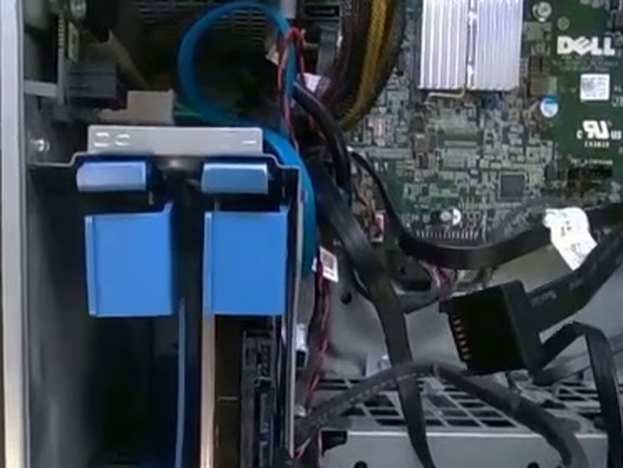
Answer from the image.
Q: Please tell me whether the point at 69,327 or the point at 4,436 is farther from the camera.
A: point at 69,327
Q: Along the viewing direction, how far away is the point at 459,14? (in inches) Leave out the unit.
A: 12.0
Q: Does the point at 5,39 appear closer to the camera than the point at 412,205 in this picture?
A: Yes.
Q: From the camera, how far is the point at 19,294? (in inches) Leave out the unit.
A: 6.1
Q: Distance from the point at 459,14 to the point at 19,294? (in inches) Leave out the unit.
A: 9.0
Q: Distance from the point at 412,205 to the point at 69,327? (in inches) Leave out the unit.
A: 6.6
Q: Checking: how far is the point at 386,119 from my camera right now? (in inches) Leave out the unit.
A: 12.1
